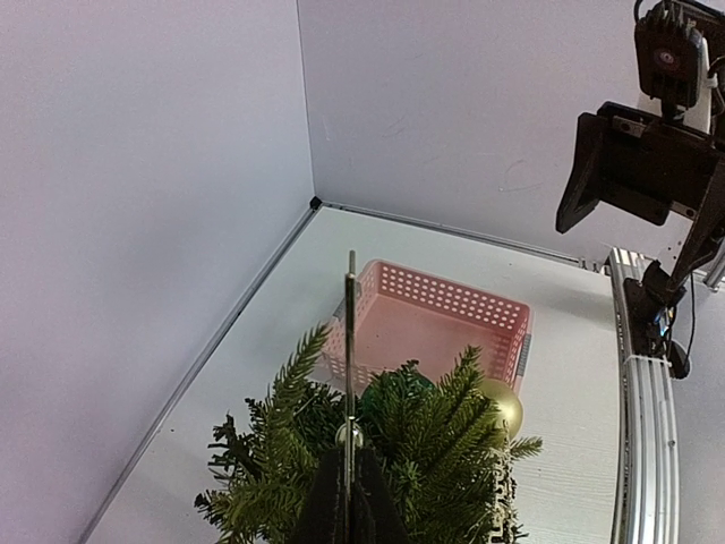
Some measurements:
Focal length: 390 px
distance to the spot at (340,91) minus distance to the spot at (77,35):
18.6 in
distance from camera to the spot at (71,160):
13.2 in
larger camera distance the spot at (417,229) or the spot at (646,458):
the spot at (417,229)
distance from the spot at (77,35) to the spot at (71,160):
5.4 in
